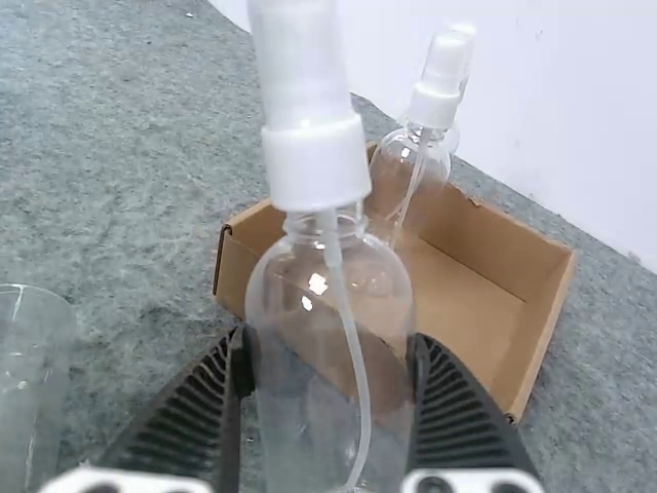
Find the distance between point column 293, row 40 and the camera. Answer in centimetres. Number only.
7.9
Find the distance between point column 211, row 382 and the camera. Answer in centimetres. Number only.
10.9
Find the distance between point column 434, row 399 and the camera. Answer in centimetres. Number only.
10.2
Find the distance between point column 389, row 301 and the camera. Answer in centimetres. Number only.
11.4
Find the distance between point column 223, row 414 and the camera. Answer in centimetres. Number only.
10.0
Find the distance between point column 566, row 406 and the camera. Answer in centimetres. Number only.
25.0
